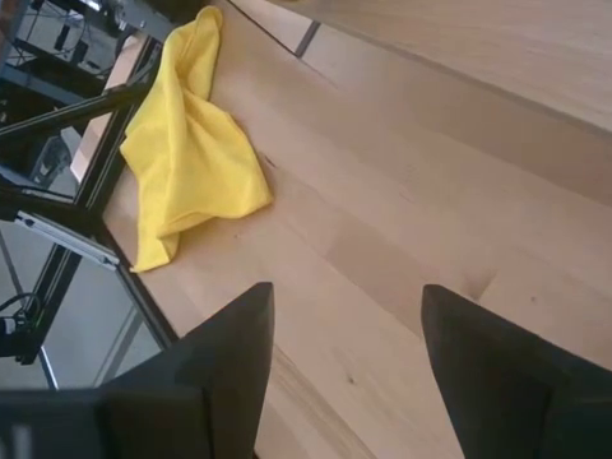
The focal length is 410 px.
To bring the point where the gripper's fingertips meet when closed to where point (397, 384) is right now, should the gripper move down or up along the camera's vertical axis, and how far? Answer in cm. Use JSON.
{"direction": "down", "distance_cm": 9.8}

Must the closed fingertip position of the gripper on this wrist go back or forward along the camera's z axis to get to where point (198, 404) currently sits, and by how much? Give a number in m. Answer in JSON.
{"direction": "back", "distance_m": 0.056}

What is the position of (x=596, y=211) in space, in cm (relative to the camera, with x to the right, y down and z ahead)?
(18.0, -1.1, 25.1)

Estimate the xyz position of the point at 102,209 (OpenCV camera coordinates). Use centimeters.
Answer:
(-32.5, -3.2, 66.9)

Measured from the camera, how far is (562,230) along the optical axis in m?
0.261

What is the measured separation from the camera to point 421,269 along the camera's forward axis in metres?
0.316

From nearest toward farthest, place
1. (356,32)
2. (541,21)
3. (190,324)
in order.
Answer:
(541,21), (356,32), (190,324)

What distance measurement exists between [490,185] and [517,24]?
0.503ft

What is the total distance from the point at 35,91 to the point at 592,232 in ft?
6.808

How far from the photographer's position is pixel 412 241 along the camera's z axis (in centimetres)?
32.5

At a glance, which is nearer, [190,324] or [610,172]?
[610,172]

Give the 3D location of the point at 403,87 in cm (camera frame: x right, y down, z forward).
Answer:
(8.5, -12.4, 35.9)

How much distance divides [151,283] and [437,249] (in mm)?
389

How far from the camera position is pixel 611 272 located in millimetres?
240

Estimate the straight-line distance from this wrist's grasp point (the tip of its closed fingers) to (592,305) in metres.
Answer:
0.210

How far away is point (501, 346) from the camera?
2.92 inches

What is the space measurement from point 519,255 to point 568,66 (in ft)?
0.522

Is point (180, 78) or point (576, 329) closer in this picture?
point (576, 329)

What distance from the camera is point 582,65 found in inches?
5.53

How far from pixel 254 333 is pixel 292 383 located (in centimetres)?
32.0

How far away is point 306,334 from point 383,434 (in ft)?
0.341

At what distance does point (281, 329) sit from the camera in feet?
1.293

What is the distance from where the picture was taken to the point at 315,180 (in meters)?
0.401

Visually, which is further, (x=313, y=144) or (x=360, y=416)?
(x=313, y=144)

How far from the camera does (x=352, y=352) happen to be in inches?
13.39

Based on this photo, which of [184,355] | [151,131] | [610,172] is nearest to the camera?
[184,355]

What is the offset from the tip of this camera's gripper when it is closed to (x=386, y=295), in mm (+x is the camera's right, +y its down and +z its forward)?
(52, 34, 222)
